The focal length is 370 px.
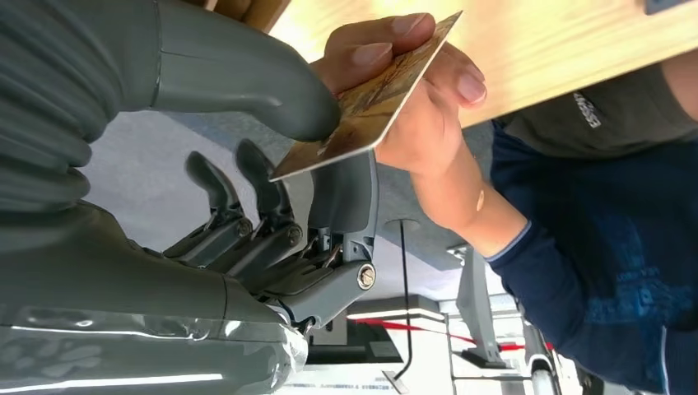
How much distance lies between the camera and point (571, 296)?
0.444 metres

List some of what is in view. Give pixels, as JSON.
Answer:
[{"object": "card", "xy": [369, 103]}]
